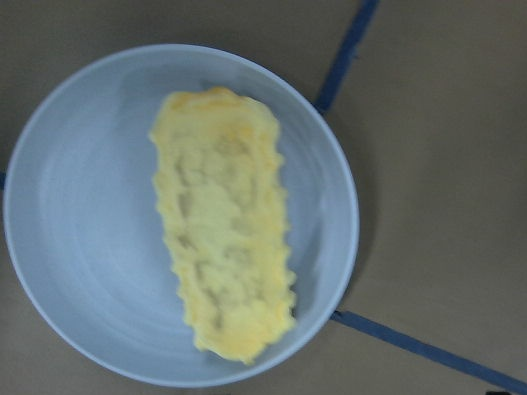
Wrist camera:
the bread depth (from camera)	25 centimetres
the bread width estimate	7 centimetres
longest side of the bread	15 centimetres
